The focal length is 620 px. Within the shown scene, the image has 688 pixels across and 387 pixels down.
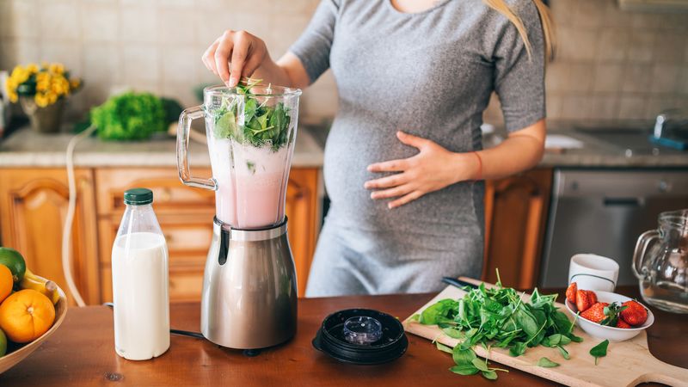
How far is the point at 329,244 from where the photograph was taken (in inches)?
52.2

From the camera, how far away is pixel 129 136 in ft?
6.59

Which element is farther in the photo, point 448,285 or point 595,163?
point 595,163

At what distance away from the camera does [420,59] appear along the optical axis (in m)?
1.18

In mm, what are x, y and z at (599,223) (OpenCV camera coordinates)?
(915, 106, 2227)

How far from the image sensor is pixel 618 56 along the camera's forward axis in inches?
105

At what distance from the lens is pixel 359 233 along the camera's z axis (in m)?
1.27

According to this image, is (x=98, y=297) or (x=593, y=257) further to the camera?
(x=98, y=297)

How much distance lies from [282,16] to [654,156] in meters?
1.45

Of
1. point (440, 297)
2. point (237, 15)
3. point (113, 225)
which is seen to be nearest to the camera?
point (440, 297)

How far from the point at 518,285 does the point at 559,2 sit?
3.87 ft

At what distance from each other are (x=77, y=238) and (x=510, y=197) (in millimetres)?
1460

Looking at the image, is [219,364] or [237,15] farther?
[237,15]

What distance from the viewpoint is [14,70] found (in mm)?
2100

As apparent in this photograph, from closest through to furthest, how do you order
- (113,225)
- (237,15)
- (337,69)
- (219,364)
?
(219,364) → (337,69) → (113,225) → (237,15)

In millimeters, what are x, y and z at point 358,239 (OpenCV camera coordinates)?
(29, 95, 1279)

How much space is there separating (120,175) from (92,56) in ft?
2.10

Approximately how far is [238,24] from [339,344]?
177 cm

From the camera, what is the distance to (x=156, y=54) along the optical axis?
2350mm

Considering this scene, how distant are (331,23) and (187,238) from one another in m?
1.02

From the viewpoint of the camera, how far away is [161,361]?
869 millimetres

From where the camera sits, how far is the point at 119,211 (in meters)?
1.97

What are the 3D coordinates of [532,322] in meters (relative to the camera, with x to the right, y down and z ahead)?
(0.28, 0.19, 0.91)
